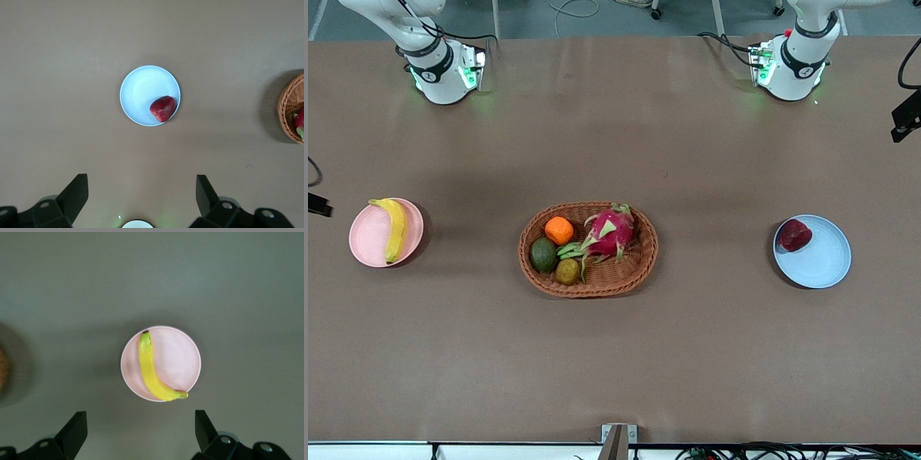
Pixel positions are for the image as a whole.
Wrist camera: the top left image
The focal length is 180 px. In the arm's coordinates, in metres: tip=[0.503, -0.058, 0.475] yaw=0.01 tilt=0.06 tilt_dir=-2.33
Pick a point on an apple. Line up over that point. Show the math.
Apple: pixel (163, 108)
Going straight down, the gripper lands at: (156, 118)
Offset right in the image ~ 0.022 m
Offset up in the image ~ 0.033 m
Image right, in the arm's axes = (cos(yaw), sin(yaw)) = (cos(0.01), sin(0.01)) = (1.000, 0.010)
Image up, in the arm's axes = (-sin(yaw), cos(yaw)) = (-0.010, 1.000)
Move = offset right * image right + offset up * image up = 0.022 * (1.000, 0.010) + 0.033 * (-0.010, 1.000) = (0.022, 0.033) m
Target = tip + move = (0.503, -0.058) + (0.022, 0.033) = (0.525, -0.025) m
Length of the move = sqrt(0.022**2 + 0.033**2) = 0.040 m
Already lined up (within 0.02 m)? 0.040 >= 0.02, so no
